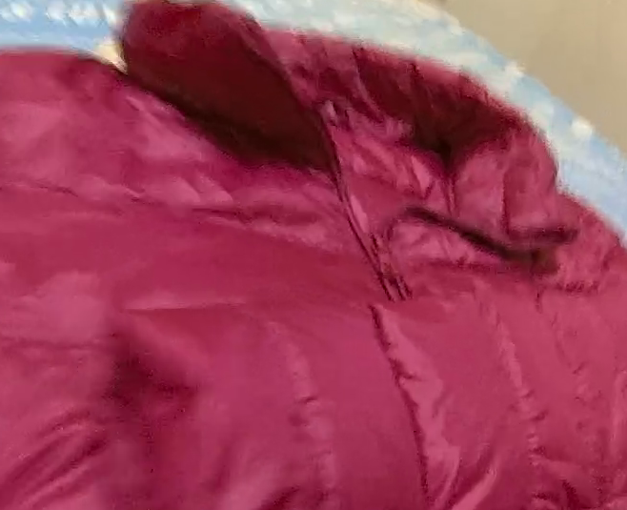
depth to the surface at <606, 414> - 0.18 meters.
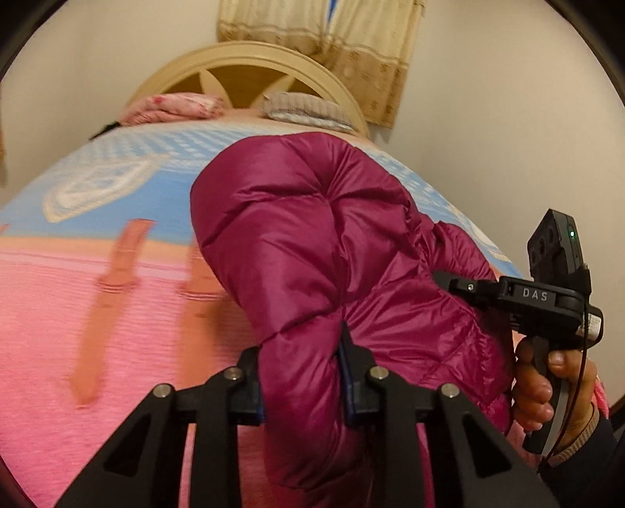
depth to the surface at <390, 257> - 0.16 meters.
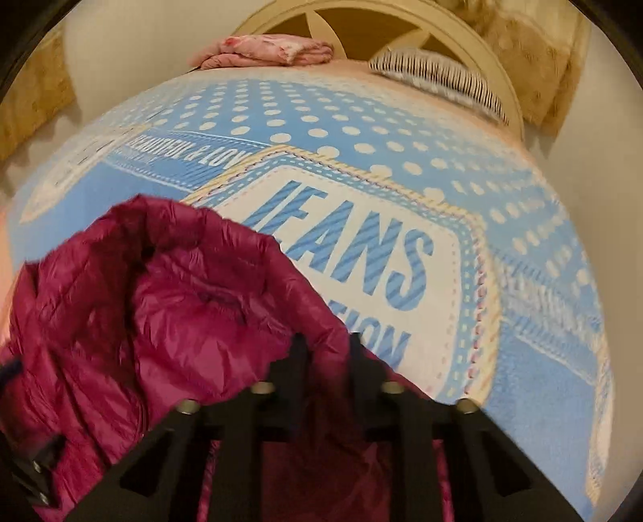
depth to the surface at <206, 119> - 0.33 meters.
